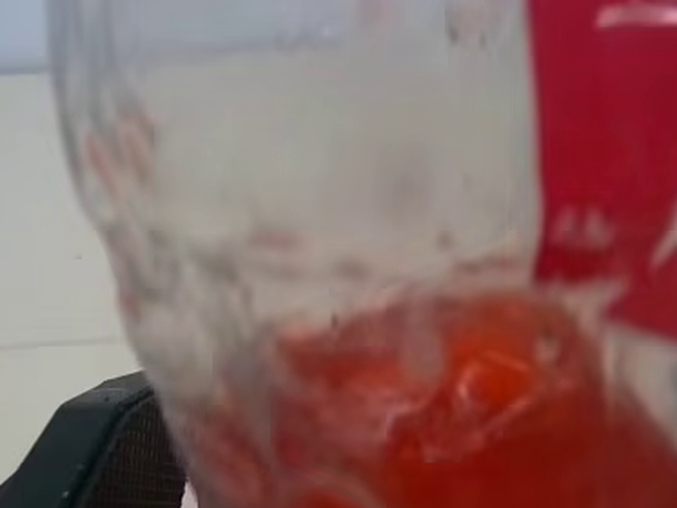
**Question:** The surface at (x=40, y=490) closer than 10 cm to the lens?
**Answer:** yep

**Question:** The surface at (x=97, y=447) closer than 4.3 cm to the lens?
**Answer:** nope

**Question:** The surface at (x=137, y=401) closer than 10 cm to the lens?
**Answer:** yep

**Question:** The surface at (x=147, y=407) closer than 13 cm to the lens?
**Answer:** yep

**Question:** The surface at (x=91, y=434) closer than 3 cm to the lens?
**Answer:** nope

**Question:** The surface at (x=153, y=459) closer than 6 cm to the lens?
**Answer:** nope

